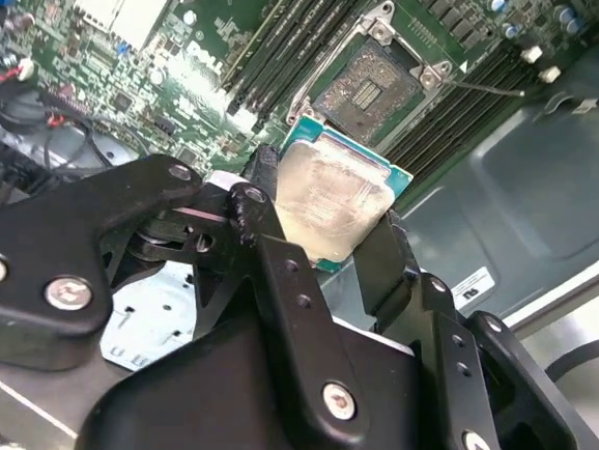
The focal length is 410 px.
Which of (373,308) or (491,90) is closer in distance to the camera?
(373,308)

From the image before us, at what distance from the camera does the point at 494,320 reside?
114 mm

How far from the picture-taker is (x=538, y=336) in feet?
1.19

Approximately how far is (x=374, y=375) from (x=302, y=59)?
0.776ft

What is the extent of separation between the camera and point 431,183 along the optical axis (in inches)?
12.80

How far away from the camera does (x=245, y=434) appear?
5.8 centimetres

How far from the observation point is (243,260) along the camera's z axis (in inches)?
3.68

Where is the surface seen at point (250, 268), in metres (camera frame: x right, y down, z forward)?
(-0.011, 0.009, 0.089)

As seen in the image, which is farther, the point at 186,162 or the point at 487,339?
the point at 186,162

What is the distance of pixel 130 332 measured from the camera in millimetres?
310

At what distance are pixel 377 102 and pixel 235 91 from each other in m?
0.10

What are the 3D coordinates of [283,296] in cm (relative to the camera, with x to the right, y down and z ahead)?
(-0.3, 1.3, 7.7)

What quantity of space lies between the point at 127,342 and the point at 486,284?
0.26 m

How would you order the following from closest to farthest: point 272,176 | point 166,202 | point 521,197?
point 166,202 → point 272,176 → point 521,197

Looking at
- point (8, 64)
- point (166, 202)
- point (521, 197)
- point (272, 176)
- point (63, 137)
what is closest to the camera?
point (166, 202)

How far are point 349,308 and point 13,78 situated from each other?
294 millimetres

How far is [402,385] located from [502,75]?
0.26 metres

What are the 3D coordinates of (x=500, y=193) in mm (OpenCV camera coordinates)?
(131, -21, 268)

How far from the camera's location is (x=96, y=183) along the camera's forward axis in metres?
0.09

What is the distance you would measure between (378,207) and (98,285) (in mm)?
103

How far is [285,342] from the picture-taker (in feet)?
0.22

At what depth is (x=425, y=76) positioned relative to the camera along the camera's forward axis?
275 mm
